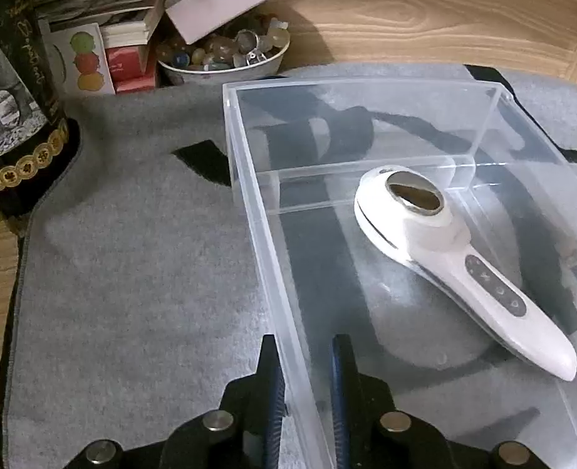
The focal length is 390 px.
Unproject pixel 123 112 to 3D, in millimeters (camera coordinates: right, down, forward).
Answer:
(-113, -83, 237)

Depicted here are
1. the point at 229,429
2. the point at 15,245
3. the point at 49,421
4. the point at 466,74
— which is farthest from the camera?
the point at 466,74

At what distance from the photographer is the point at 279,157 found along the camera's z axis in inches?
7.97

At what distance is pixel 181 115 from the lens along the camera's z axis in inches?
9.75

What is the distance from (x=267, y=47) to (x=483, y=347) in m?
0.249

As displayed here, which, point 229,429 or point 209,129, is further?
point 209,129

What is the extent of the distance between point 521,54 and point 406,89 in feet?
1.124

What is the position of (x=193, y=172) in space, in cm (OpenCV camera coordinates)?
(-5.9, -3.9, 23.1)

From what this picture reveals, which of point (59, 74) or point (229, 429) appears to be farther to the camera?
point (59, 74)

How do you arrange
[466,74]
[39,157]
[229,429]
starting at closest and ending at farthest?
1. [229,429]
2. [39,157]
3. [466,74]

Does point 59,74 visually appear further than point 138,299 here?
Yes

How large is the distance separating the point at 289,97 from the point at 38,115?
0.135 meters

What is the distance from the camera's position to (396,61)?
14.89 inches

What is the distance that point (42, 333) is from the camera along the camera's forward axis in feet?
0.544

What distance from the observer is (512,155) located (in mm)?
195

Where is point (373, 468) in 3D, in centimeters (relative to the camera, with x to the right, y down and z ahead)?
(1.6, 4.6, 6.5)

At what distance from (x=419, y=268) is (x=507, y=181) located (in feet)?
0.298

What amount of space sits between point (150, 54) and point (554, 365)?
31.8 centimetres

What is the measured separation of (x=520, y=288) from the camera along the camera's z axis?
19.3 centimetres

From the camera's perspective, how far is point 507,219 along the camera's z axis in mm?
210

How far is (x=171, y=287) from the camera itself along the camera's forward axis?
0.187 meters

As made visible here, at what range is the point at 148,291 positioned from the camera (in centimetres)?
18.4

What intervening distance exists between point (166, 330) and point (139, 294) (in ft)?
0.083
